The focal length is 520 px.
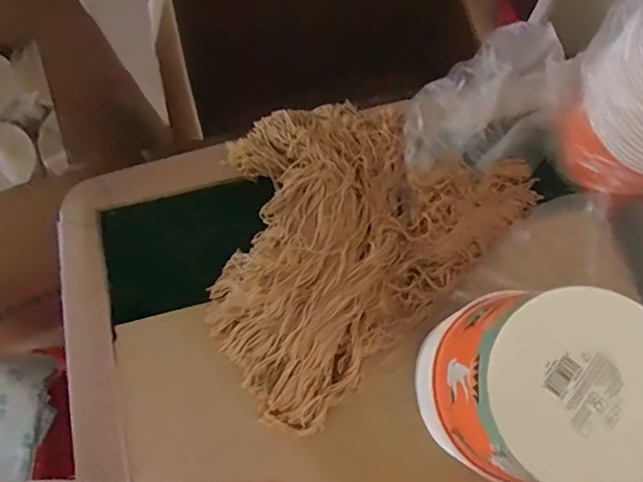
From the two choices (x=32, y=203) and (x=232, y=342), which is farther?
(x=32, y=203)

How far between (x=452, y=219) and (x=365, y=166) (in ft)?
0.39

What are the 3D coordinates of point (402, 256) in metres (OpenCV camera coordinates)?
(0.088, 0.017, 0.563)

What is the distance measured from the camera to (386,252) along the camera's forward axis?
21.75 inches

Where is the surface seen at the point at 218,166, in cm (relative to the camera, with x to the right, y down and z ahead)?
(-12.6, -9.2, 64.8)

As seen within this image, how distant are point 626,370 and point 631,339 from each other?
2.0 centimetres

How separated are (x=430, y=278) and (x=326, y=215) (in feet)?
0.45

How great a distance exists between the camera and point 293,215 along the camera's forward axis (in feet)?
1.85

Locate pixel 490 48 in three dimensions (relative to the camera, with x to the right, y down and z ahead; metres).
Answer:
(0.199, -0.227, 0.600)

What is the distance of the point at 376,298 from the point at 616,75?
31.5 cm

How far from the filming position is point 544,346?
0.33 meters

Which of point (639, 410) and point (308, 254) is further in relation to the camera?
point (308, 254)

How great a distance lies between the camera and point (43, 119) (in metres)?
1.10

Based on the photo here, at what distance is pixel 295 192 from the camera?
1.905 feet

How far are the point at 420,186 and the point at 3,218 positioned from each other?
64.2cm

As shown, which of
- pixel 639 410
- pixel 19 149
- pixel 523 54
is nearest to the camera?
pixel 639 410

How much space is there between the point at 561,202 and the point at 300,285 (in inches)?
12.20

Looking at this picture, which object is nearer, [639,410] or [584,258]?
[639,410]

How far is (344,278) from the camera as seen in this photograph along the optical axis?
0.54 metres

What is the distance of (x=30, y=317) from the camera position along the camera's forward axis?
115.4 cm

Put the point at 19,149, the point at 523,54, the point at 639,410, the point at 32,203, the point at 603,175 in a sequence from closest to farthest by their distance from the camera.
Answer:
the point at 639,410, the point at 603,175, the point at 523,54, the point at 32,203, the point at 19,149

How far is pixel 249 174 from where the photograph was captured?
0.64m

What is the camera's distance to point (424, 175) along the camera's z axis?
59.3 centimetres
